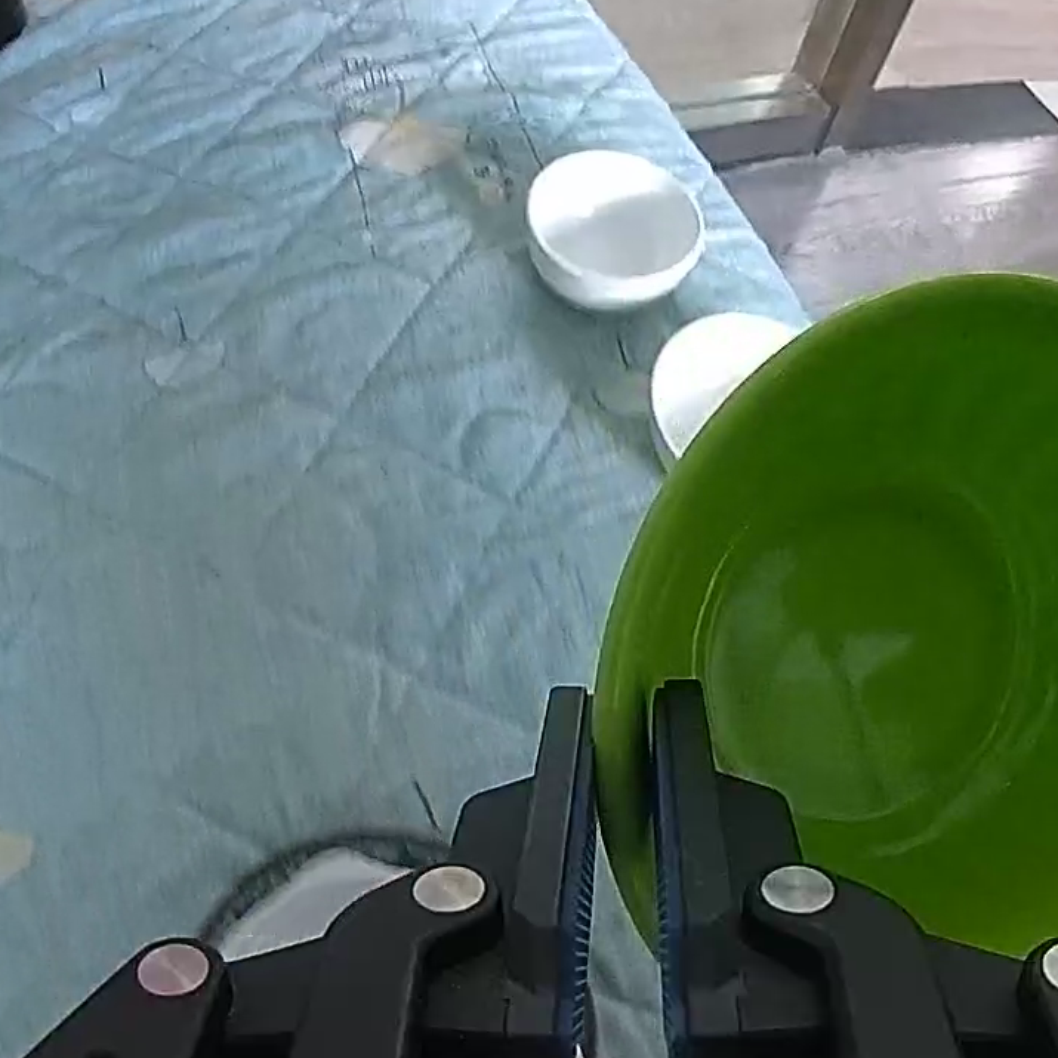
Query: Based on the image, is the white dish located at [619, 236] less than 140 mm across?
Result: yes
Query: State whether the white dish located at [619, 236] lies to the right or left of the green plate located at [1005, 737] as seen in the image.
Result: left
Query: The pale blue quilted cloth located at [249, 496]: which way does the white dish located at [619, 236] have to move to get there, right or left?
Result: left
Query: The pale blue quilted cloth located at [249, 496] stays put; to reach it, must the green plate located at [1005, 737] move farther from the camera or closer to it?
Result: farther
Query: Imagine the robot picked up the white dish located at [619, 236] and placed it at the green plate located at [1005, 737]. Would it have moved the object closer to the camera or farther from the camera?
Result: closer
